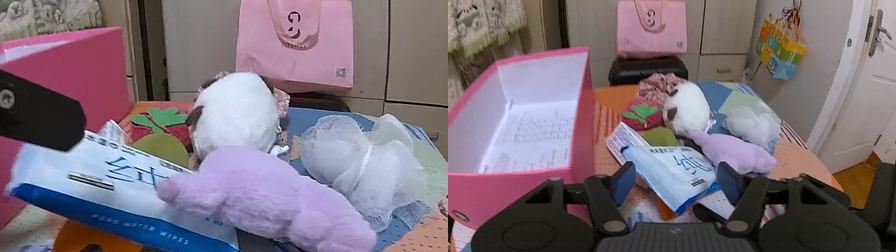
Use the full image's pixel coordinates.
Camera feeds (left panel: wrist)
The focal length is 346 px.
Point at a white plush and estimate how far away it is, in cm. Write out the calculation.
Position in the image: (236, 111)
Edges: (186, 120), (278, 108)
Apparent size = √((278 - 186)² + (120 - 108)²) = 93 px
Real size ≈ 7.5 cm
Depth = focal length · real size / apparent size = 346 · 7.5 / 93 = 27.9 cm
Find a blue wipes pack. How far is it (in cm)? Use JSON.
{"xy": [117, 190], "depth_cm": 16.1}
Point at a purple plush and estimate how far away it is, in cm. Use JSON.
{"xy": [274, 208], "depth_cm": 16.4}
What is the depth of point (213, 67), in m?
1.041
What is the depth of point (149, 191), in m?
0.174
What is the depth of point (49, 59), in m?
0.264
